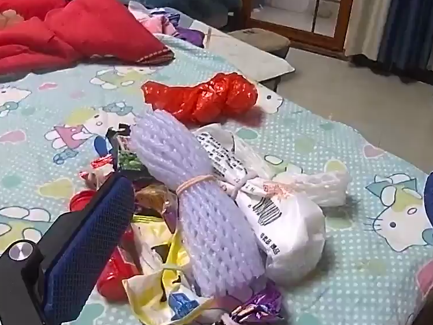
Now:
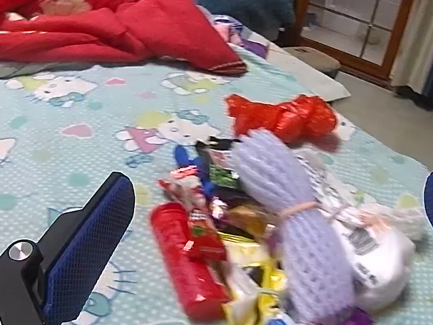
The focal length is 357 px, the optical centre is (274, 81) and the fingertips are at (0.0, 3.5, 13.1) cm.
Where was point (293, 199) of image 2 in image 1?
[186, 174]
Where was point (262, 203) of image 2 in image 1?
[162, 181]
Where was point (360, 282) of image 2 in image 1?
[265, 252]
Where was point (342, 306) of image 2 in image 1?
[246, 278]
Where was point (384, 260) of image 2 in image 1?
[287, 228]
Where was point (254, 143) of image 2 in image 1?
[147, 124]
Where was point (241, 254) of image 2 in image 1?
[153, 234]
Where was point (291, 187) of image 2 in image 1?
[183, 162]
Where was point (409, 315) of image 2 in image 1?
[332, 284]
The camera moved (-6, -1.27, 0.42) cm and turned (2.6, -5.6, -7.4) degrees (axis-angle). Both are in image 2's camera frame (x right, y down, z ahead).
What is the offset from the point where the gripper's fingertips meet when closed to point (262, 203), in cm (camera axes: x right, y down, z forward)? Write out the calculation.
Match in image 1: (162, 181)
Lens distortion: too large to triangulate
Depth by eye ≈ 24.7 cm
Right of the camera ≈ -0.9 cm
Down from the camera ≈ 8.9 cm
From the fingertips = (right, down, depth) - fingertips = (-0.9, 8.9, 24.7) - (0.0, 3.5, 13.1) = (-0.9, 5.4, 11.6) cm
Between the fingers? no
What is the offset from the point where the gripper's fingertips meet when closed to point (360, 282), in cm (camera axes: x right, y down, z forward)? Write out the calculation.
Match in image 1: (265, 252)
Lens distortion: too large to triangulate
Depth by eye ≈ 21.2 cm
Right of the camera ≈ 5.9 cm
Down from the camera ≈ 13.8 cm
From the fingertips = (right, down, depth) - fingertips = (5.9, 13.8, 21.2) - (0.0, 3.5, 13.1) = (5.9, 10.3, 8.1) cm
Between the fingers? no
